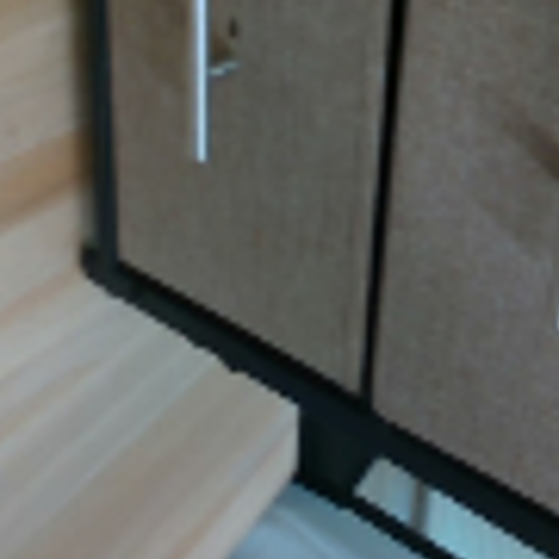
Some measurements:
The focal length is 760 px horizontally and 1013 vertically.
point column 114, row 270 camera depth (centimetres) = 52.4
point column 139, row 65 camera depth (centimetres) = 47.7
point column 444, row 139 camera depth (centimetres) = 38.3
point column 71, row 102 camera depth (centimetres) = 52.0
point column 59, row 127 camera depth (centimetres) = 51.5
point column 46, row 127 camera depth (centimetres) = 50.7
